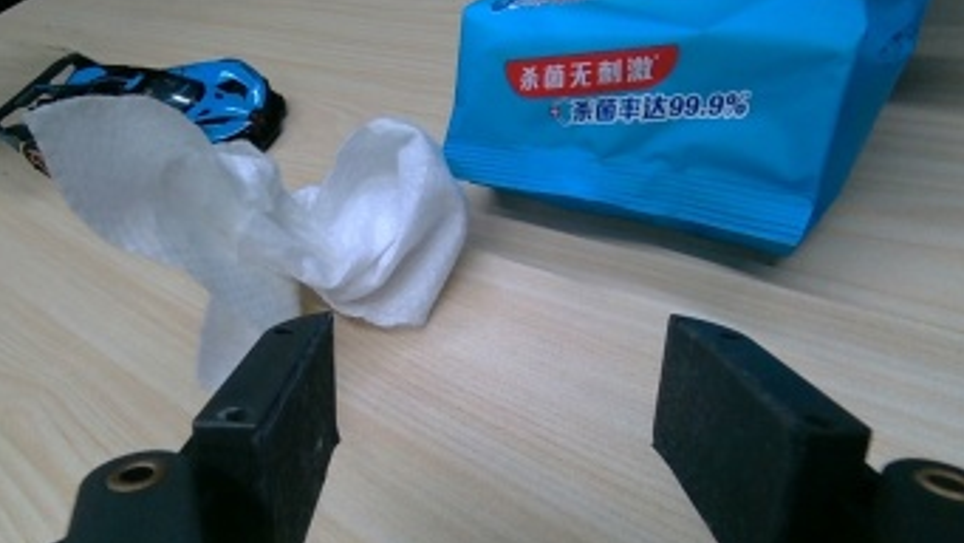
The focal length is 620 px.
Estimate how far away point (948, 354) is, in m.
0.15
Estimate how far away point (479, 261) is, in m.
0.20
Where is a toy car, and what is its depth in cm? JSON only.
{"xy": [216, 91], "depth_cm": 29.0}
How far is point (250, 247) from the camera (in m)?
0.17
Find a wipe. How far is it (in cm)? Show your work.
Pixel: (674, 91)
Opposite edges: (453, 113), (874, 113)
Size in pixels = 874 − 453 = 421 px
Physical size ≈ 11.4 cm
Distance from the camera = focal length × physical size / size in pixels = 620 × 11.4 / 421 = 16.8 cm
